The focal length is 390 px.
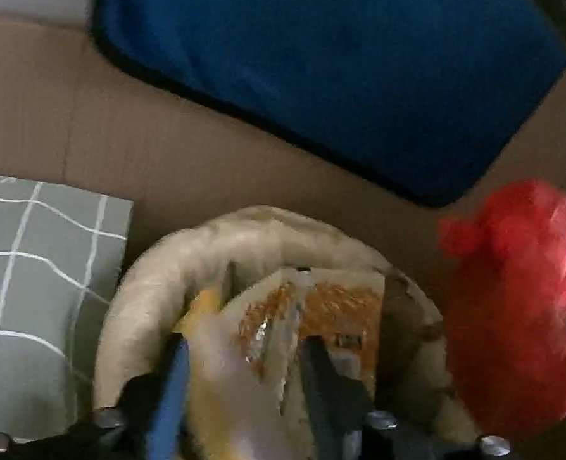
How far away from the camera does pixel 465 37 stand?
25.1 cm

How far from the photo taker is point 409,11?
22.8cm

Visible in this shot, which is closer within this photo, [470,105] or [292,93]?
[292,93]

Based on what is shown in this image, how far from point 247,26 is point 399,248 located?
285 mm

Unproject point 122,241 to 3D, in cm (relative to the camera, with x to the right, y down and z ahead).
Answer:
(-10.8, 0.7, 24.9)

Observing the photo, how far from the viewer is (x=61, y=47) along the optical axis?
188 millimetres

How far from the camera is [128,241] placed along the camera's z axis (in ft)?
0.975

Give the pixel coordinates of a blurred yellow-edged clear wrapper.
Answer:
(240, 421)

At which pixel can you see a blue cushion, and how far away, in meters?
(324,23), 0.222 meters

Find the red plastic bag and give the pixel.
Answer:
(525, 300)

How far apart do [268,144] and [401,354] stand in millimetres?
176

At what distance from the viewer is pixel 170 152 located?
0.262m

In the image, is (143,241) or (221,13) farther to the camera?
(143,241)

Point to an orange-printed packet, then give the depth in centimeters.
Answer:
[336, 312], 23.9 centimeters

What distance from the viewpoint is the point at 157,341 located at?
17.3cm

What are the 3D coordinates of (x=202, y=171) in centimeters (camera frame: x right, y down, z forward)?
(-5.8, -4.3, 28.0)

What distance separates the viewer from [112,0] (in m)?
0.170

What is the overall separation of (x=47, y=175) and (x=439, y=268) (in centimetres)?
42.4

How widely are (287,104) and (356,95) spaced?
0.052 meters

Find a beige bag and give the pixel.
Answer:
(138, 293)

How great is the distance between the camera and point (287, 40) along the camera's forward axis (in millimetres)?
224

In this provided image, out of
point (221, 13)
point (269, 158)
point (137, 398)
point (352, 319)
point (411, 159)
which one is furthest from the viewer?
point (411, 159)
